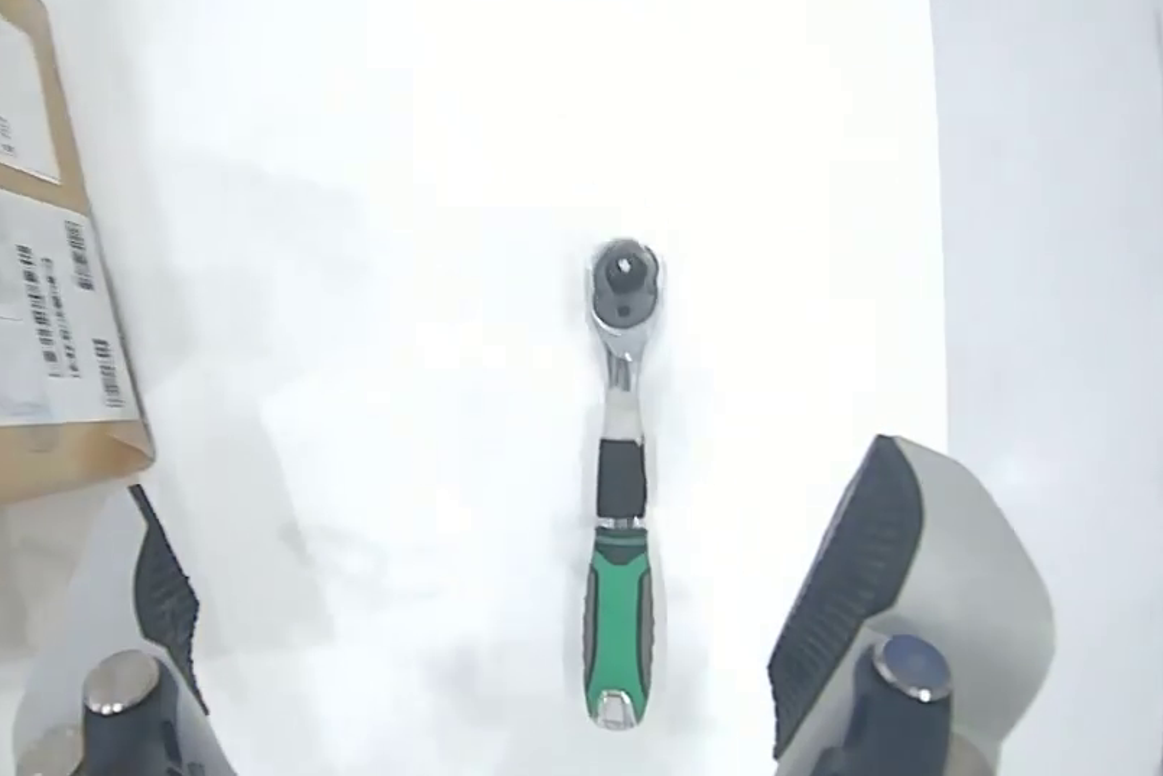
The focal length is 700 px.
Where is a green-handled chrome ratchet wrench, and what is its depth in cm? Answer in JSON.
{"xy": [626, 273], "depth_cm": 27.4}
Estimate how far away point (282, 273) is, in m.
0.321
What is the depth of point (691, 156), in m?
0.290
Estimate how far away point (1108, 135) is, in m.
0.840
